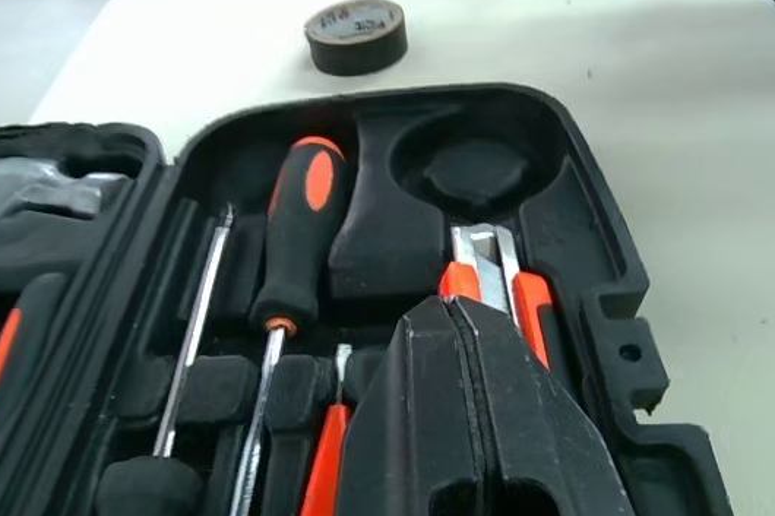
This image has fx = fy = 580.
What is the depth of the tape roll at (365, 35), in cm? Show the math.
Actual size ≈ 5.1 cm
Opposite edges: (308, 47), (406, 27)
Apparent size = √((406 - 308)² + (47 - 27)²) = 100 px
Distance = focal length × actual size / apparent size = 580 × 5.1 / 100 = 29.6 cm
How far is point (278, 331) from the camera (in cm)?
16.0
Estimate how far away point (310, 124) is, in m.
0.22
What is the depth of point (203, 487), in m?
0.13
